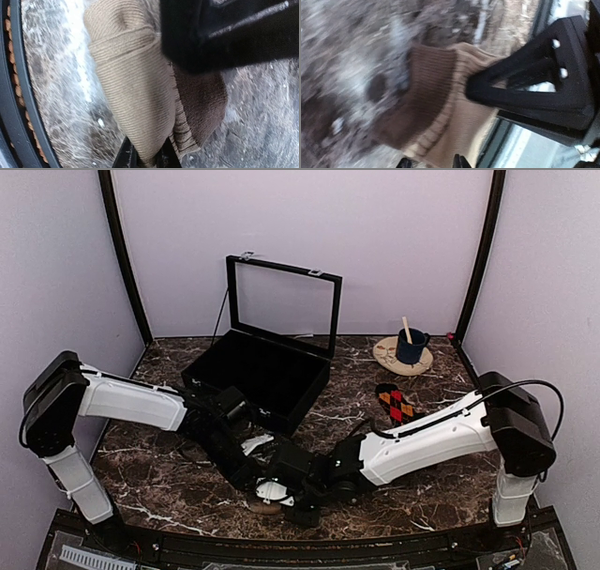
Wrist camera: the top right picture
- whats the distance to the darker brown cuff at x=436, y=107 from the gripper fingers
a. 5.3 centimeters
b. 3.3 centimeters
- b.
